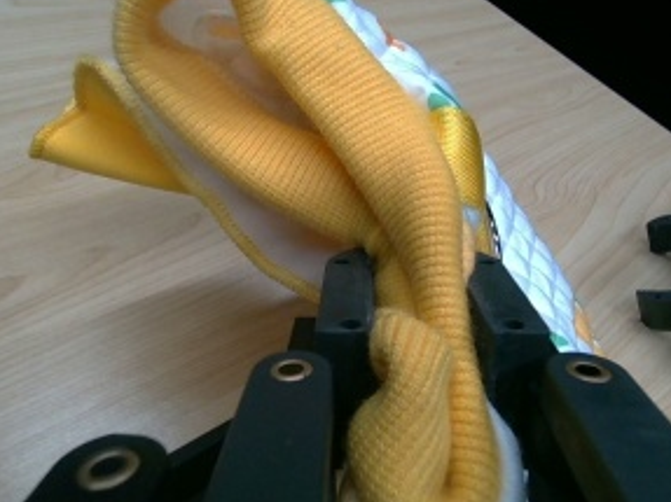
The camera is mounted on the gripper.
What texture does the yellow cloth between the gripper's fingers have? It has a ribbed knit texture with fine parallel ridges.
Which is the closer of the two, the tabletop at x=40, y=332 or the spot at pixel x=274, y=229? the spot at pixel x=274, y=229
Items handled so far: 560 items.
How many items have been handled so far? 560 items have been handled so far.
Next: the spot at pixel x=655, y=386 or the spot at pixel x=267, y=246, which is closer to the camera? the spot at pixel x=267, y=246
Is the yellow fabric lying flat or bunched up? The yellow fabric is bunched up and folded.
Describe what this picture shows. A black gripper is holding a yellow and white cloth item over a light wooden surface.
Say the depth of the spot at pixel x=248, y=281. 24.4 cm
